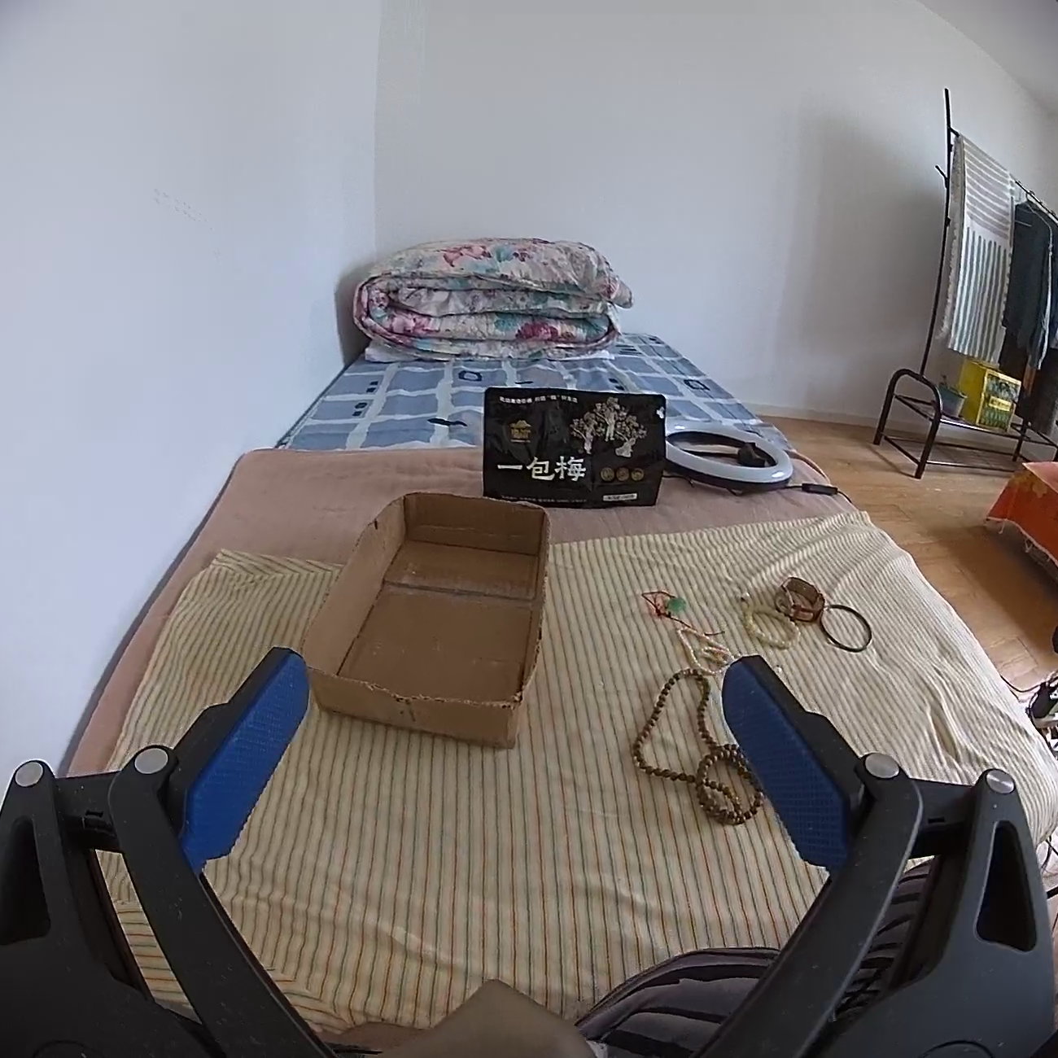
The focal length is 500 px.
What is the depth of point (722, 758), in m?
0.331
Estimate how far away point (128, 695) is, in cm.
34.4
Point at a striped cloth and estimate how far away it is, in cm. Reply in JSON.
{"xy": [396, 872], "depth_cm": 26.0}
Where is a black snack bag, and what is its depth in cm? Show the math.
Location: (555, 446)
Edges: (483, 445), (664, 451)
Size in the image = sqrt((664 - 483)^2 + (451 - 445)^2) = 181 px
Real size: about 23.3 cm
Depth = focal length * real size / size in the image = 500 * 23.3 / 181 = 64.4 cm
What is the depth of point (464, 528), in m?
0.551
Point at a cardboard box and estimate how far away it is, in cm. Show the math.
Location: (424, 637)
Edges: (332, 589), (539, 631)
Size in the image = sqrt((539 - 332)^2 + (631 - 589)^2) = 211 px
Real size: about 18.7 cm
Depth = focal length * real size / size in the image = 500 * 18.7 / 211 = 44.3 cm
